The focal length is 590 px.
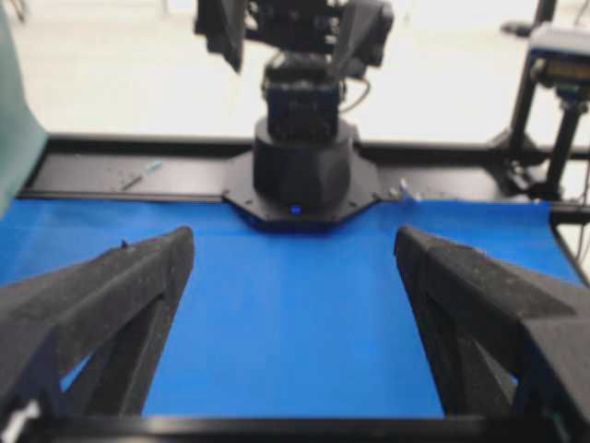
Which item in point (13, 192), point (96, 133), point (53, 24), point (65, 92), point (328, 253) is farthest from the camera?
point (53, 24)

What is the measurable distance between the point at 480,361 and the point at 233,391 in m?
0.40

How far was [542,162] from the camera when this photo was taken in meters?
0.86

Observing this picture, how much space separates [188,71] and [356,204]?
2.53 meters

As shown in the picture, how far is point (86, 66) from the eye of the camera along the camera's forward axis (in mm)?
3081

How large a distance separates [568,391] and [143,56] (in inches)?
133.16

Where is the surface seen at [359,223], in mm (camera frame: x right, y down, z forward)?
(90, 7, 704)

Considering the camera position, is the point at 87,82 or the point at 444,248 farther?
the point at 87,82

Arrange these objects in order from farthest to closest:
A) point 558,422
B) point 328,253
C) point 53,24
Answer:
1. point 53,24
2. point 328,253
3. point 558,422

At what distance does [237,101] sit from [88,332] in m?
2.70

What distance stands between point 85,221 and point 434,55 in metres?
2.97

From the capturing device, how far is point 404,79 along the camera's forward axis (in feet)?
9.81

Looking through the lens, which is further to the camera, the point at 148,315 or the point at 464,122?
the point at 464,122

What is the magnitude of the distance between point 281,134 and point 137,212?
7.83 inches

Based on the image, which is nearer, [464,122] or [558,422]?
[558,422]

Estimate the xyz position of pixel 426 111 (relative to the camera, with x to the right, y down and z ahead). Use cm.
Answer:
(64.5, -48.6, 267.7)

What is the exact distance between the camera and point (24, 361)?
0.09 m

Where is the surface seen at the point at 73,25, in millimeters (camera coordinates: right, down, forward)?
(-1342, -1218, 3705)

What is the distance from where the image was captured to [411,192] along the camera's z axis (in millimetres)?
739

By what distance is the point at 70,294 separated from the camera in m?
0.11

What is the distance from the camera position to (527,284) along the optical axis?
10.9 cm

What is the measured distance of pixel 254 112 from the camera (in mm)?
2643

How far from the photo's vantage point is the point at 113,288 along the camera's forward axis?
0.11 metres
